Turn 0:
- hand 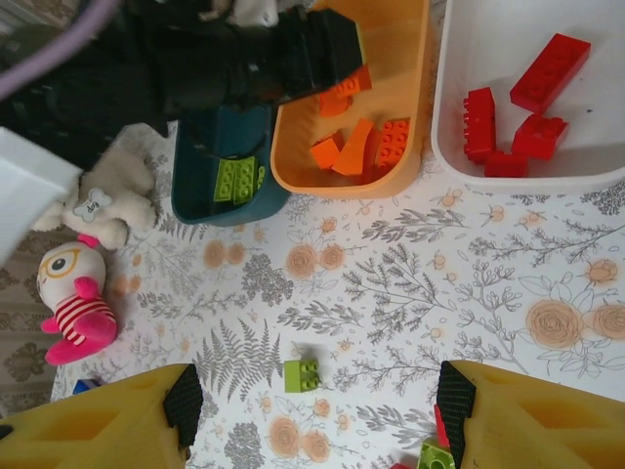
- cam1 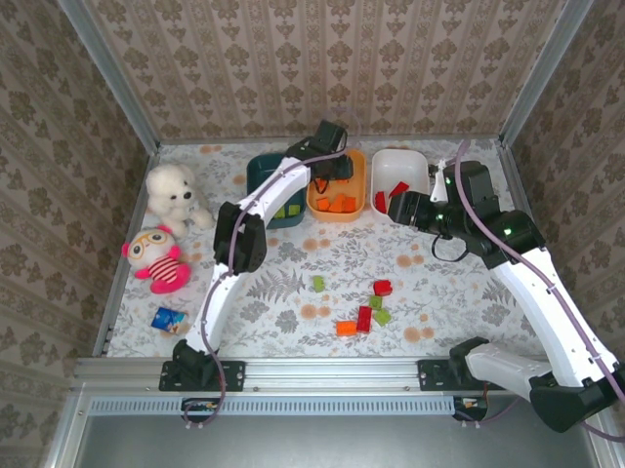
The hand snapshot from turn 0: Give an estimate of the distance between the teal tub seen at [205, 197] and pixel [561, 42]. ~0.445 metres.
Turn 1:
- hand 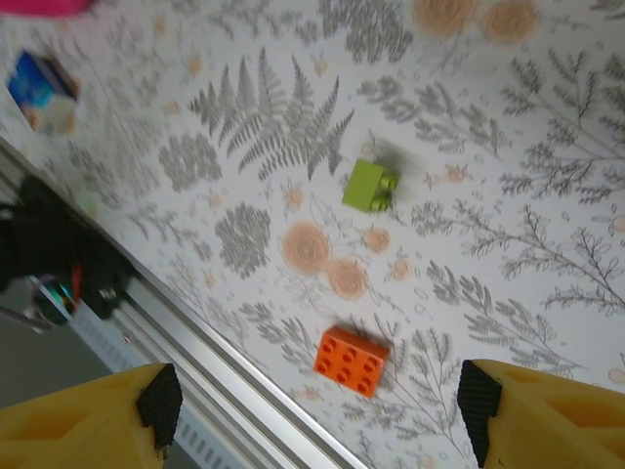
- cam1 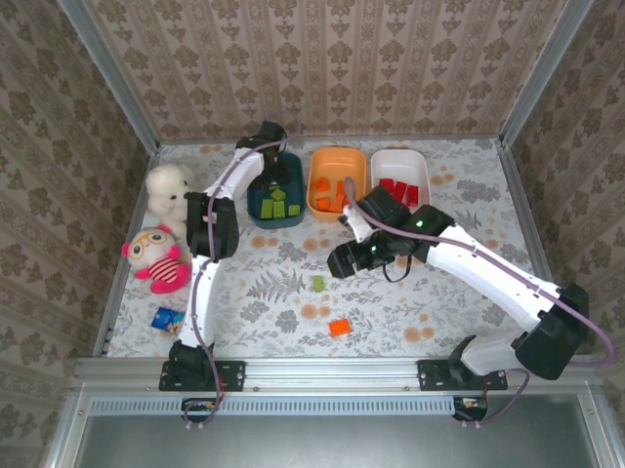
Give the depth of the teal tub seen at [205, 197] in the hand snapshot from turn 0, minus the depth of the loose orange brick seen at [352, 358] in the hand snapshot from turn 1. 0.277 metres.
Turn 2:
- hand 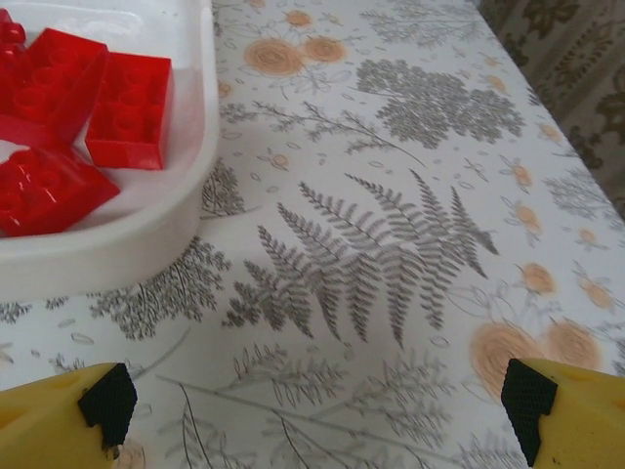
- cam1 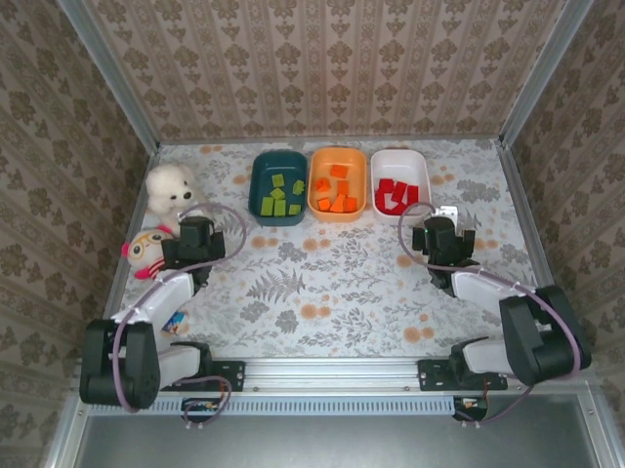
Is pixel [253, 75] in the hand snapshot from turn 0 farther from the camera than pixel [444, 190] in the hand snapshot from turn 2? Yes.
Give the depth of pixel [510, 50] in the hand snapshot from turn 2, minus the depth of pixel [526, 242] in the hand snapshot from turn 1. 0.181 metres.
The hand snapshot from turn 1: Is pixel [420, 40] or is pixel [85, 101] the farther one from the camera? Pixel [85, 101].
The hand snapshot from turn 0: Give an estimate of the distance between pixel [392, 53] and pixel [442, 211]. ~0.207 metres.
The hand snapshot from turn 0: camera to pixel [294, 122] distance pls ~0.450 metres.
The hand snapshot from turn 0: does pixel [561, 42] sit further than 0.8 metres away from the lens No.
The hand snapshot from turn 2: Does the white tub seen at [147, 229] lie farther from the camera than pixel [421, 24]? No.
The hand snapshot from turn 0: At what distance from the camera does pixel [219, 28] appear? ~0.268 metres.
